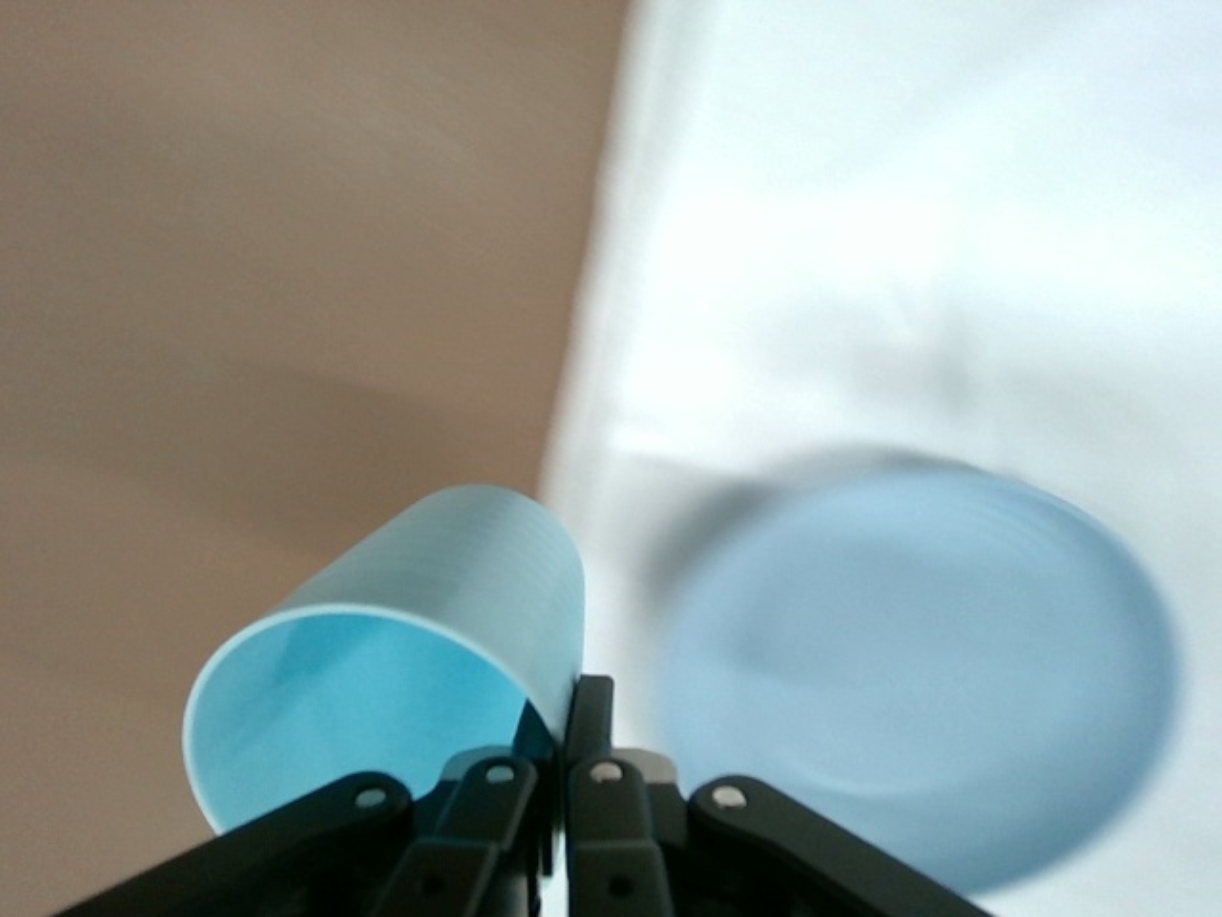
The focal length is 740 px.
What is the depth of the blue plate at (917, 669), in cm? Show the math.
Physical size ~ 19.1 cm
Opposite edges: (700, 570), (1158, 756)
Size in the image = sqrt((1158 - 700)**2 + (756 - 570)**2) = 494 px
Distance from the camera = focal length * physical size / size in the image = 740 * 19.1 / 494 = 28.6 cm
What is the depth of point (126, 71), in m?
0.27
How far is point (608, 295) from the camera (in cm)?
27.1
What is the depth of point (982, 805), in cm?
30.9
